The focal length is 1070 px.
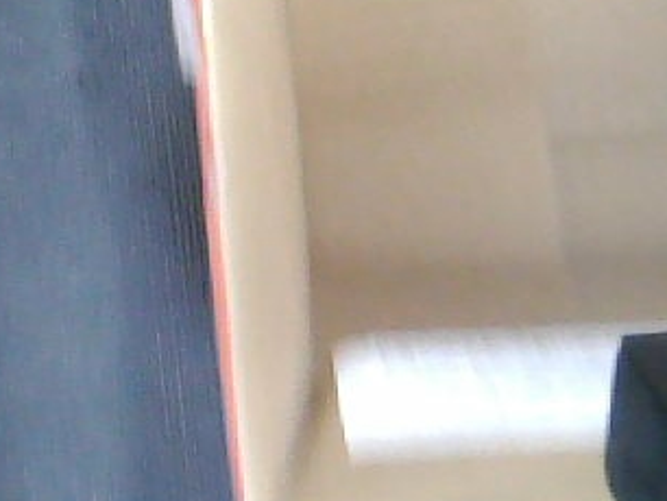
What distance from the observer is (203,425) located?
1.055 feet

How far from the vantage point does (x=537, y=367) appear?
23.3cm

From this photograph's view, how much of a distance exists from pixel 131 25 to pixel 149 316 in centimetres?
8.9

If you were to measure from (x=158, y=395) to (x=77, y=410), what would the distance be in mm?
25

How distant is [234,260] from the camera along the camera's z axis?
0.203m

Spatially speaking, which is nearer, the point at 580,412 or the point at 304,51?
the point at 580,412

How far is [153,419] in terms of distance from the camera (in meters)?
0.322

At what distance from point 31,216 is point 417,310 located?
11.9cm

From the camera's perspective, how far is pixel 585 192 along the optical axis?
0.318m

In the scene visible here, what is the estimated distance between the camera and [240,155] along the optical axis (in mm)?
212

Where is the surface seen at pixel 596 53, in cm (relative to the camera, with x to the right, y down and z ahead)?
(7.6, -5.7, 31.6)

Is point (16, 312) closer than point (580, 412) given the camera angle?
No

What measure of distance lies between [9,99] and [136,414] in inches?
4.06

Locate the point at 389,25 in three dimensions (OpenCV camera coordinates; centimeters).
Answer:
(1.7, -6.7, 31.7)

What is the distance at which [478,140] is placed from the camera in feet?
1.046

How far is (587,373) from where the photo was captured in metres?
0.229

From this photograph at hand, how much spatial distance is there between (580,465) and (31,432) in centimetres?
17.3

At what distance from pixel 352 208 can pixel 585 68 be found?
0.079 metres

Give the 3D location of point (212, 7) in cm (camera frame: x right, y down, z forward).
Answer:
(-2.3, -4.6, 20.1)

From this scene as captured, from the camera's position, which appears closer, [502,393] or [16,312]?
[502,393]

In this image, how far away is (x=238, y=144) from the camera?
0.693 feet
